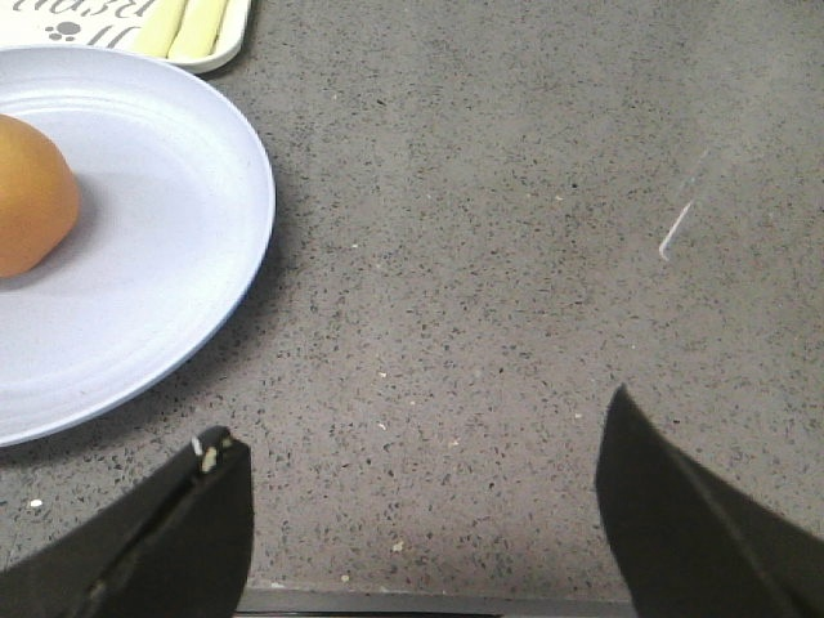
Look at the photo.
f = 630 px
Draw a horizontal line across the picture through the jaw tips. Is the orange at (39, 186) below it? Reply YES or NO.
NO
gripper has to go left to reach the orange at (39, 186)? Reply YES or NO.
YES
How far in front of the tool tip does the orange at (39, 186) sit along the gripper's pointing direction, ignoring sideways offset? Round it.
about 16cm
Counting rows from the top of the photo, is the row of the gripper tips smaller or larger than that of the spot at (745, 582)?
smaller
